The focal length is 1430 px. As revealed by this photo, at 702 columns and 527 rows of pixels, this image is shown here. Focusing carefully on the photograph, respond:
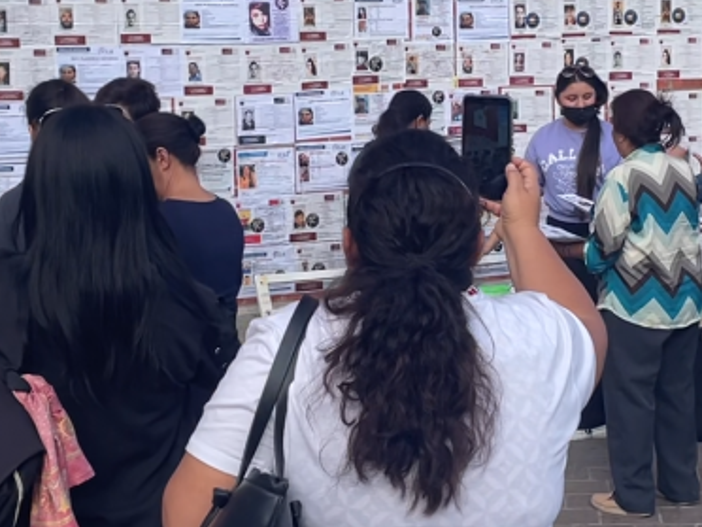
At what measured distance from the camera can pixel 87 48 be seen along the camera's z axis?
7.14 metres

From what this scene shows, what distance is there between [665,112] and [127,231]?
398 cm

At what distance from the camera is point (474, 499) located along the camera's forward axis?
2.41m

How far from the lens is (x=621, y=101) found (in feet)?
21.0

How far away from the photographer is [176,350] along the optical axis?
2.98 metres

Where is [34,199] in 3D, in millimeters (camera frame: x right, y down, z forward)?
(-633, -130, 2916)

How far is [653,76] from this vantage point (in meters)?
8.28

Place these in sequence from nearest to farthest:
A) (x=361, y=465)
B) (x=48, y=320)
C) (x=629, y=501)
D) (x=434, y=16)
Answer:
1. (x=361, y=465)
2. (x=48, y=320)
3. (x=629, y=501)
4. (x=434, y=16)

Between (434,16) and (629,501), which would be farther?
(434,16)

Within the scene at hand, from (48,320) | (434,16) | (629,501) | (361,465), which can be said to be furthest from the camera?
(434,16)

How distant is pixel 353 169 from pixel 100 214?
603 mm

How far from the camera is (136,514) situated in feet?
9.87

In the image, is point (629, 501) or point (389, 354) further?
point (629, 501)

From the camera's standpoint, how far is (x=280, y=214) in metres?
7.69

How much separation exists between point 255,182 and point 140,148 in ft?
15.2

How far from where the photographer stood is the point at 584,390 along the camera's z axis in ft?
8.44

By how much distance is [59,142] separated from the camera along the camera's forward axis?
2.89 meters

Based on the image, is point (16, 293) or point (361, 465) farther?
point (16, 293)

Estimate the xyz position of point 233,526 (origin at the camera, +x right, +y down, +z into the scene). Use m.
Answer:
(-0.19, 0.42, 2.33)

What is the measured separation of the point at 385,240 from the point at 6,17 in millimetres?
4983

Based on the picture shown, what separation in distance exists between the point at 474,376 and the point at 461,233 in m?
0.25

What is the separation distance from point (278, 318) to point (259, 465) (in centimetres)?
25

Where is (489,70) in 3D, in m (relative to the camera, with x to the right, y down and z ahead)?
(0.77, -1.07, 7.94)
